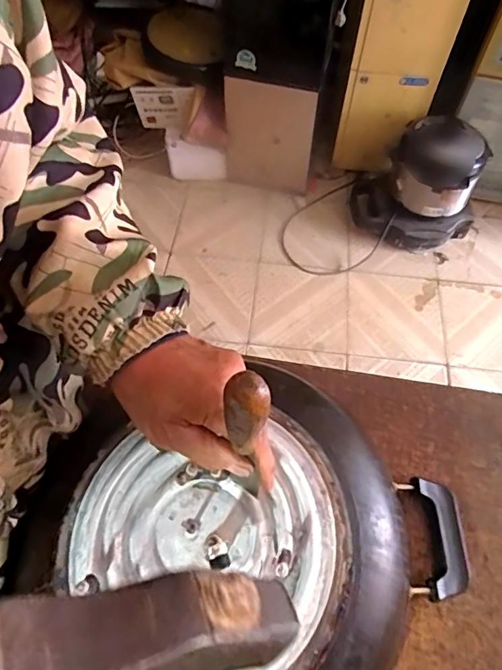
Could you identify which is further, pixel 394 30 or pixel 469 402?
pixel 394 30

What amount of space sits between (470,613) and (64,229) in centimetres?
51.2

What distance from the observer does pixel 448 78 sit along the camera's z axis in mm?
1572

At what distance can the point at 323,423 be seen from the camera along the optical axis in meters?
0.463

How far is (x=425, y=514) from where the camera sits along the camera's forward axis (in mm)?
546

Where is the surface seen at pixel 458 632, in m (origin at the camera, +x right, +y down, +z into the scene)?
(0.198, 0.275, 0.513)

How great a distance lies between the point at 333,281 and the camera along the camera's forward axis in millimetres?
1626

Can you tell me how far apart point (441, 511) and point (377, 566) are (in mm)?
149

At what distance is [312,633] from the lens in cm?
39.2

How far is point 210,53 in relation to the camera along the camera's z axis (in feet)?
4.789

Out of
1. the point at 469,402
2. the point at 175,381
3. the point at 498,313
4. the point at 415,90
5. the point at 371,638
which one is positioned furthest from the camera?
the point at 498,313

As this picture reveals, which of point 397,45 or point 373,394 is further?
point 397,45

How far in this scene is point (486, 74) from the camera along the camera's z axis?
4.268 feet

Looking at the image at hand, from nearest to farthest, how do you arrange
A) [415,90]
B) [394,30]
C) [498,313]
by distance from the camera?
[394,30], [415,90], [498,313]

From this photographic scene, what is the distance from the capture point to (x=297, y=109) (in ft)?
4.727

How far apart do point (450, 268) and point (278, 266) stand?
1.973 feet

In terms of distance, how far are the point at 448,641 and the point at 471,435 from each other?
19.6 cm

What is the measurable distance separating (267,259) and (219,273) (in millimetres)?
174

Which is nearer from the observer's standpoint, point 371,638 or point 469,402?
point 371,638

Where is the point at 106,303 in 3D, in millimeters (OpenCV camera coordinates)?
(-98, -24, 340)

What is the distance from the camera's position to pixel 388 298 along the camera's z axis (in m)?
1.622

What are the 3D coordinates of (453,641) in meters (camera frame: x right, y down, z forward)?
(0.192, 0.281, 0.510)

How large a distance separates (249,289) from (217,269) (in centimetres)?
13.9
